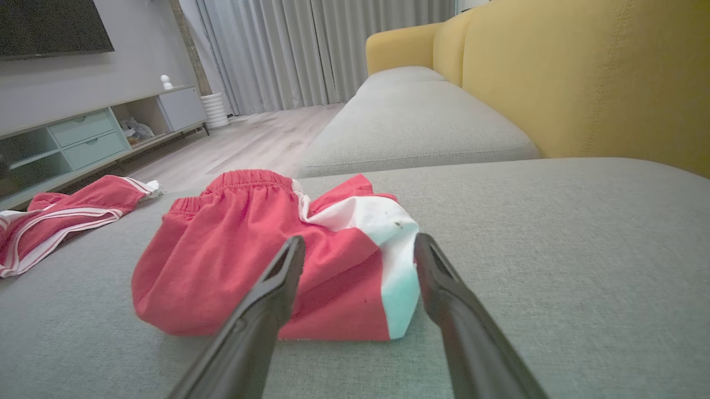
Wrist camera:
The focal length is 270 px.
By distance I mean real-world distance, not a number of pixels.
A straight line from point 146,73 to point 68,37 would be 0.72 m long.
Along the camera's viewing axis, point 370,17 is 3.04 m out.
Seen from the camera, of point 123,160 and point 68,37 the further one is point 123,160.
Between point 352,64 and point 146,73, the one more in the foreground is point 146,73.
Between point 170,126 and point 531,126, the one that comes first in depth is point 531,126.
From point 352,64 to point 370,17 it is 0.52 m.
